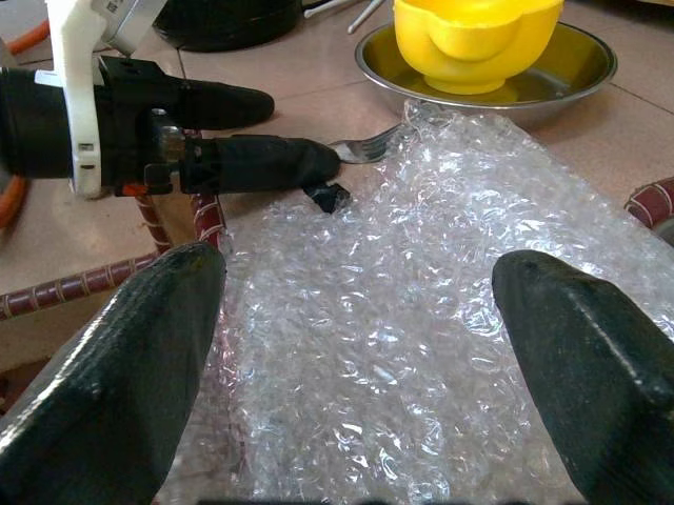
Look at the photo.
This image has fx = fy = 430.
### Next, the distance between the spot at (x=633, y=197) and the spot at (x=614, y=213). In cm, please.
about 10.4 cm

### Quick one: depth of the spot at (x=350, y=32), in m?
about 0.419 m

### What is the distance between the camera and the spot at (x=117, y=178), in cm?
about 19.3 cm

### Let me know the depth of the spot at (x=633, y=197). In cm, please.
about 21.5 cm

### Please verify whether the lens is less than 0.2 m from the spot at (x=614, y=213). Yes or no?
yes

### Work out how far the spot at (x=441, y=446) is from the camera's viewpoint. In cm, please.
about 10.7 cm

